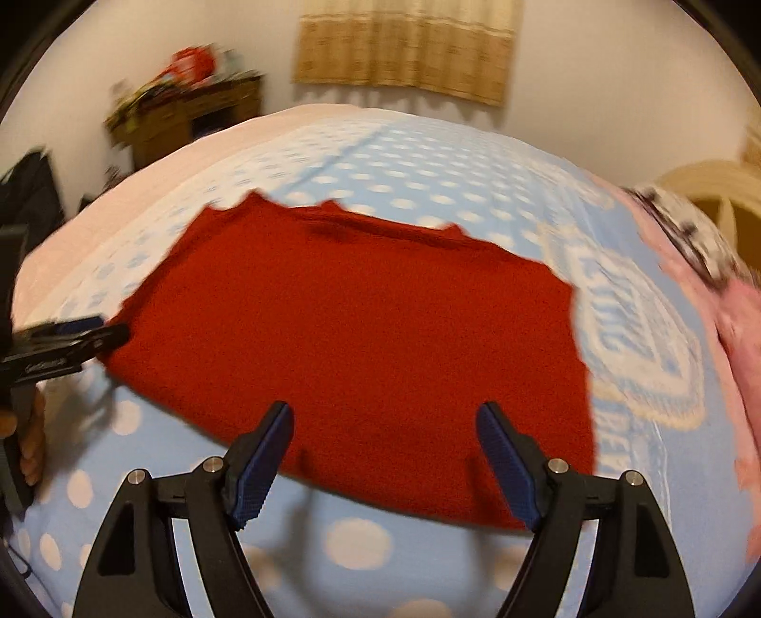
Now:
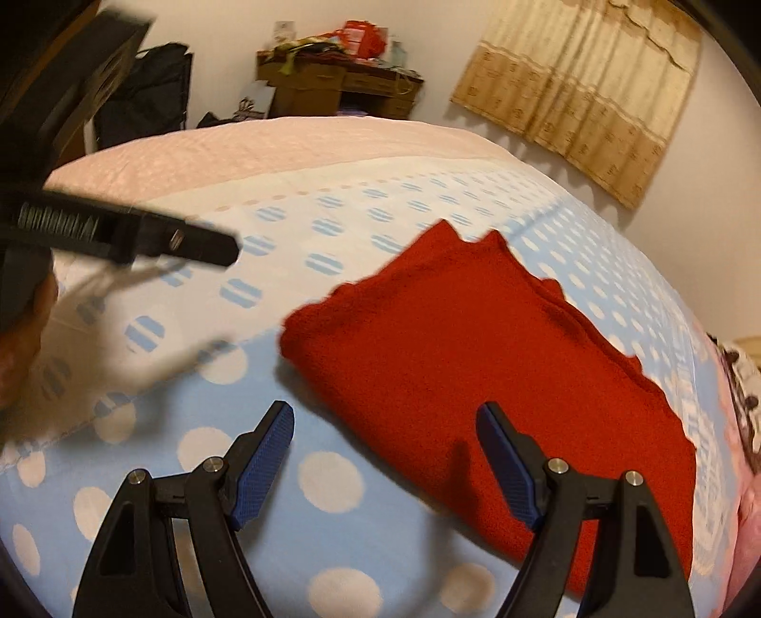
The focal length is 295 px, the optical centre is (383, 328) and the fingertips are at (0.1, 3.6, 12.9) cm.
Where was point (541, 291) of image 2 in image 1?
[302, 215]
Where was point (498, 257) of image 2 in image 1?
[259, 210]
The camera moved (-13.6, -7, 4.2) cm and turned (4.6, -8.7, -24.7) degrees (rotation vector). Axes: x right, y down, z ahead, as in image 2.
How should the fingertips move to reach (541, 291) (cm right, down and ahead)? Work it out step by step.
Same point in image 1: (302, 215)
Lens distortion: too large to triangulate
Depth by eye: about 25.3 cm
Right of the camera: about 15.2 cm
Down from the camera: about -3.6 cm
Offset = (right, down, depth) - fingertips = (15.2, -3.6, 25.3) - (0.1, 3.6, 12.9) = (15.1, -7.2, 12.4) cm
Between the fingers? no
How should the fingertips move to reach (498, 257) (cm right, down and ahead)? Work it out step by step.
Same point in image 1: (259, 210)
Lens distortion: too large to triangulate
Depth by eye: about 26.0 cm
Right of the camera: about 11.0 cm
Down from the camera: about -6.7 cm
Offset = (right, down, depth) - fingertips = (11.0, -6.7, 26.0) - (0.1, 3.6, 12.9) = (10.9, -10.3, 13.1) cm
Between the fingers? no
